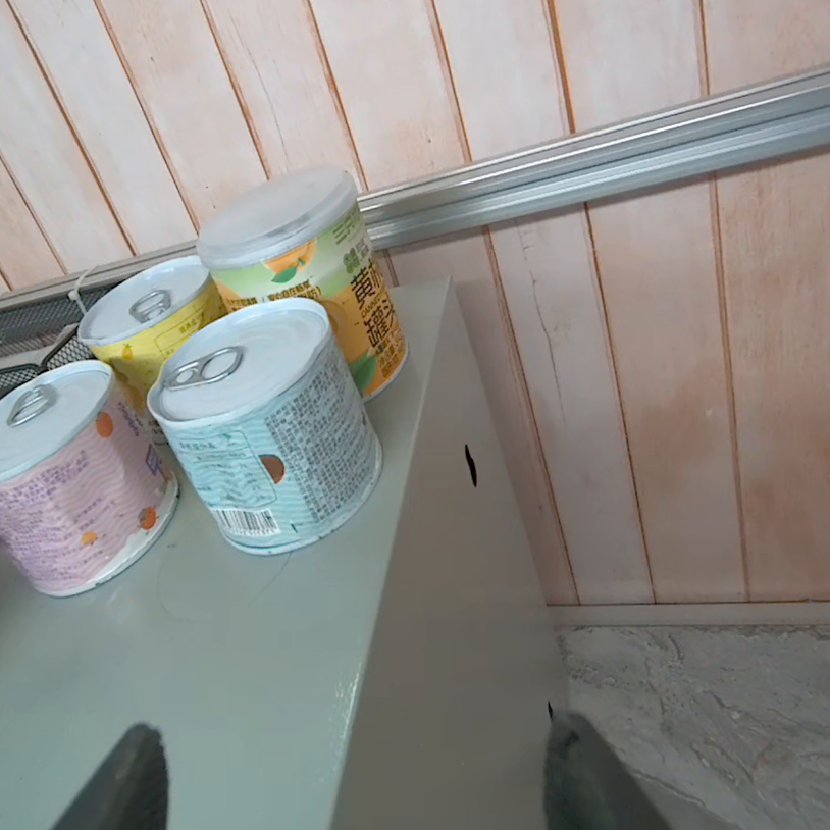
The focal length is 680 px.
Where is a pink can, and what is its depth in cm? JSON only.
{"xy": [59, 472], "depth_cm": 26.7}
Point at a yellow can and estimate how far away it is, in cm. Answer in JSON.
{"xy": [283, 243], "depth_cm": 27.8}
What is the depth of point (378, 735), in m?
0.20
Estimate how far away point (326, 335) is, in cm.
24.6
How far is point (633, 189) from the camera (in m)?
0.40
